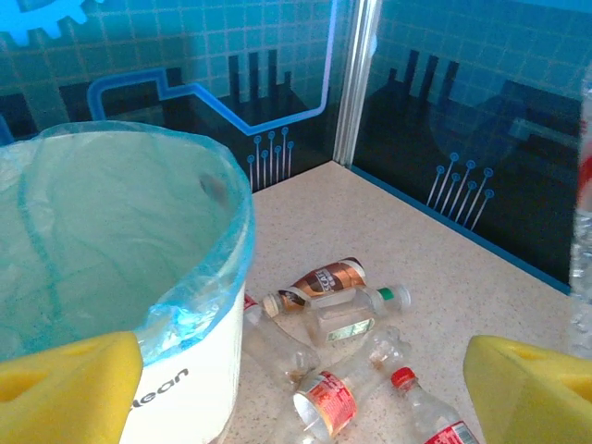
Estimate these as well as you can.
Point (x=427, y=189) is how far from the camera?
81.2cm or so.
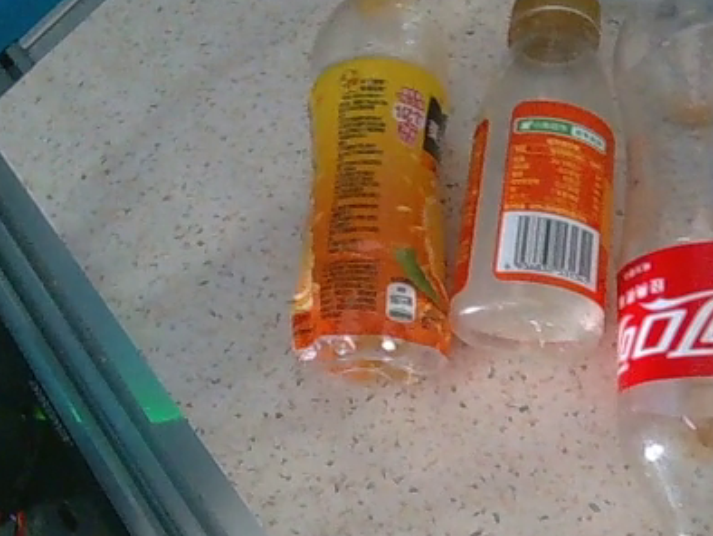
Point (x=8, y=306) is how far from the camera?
41.1cm or so.
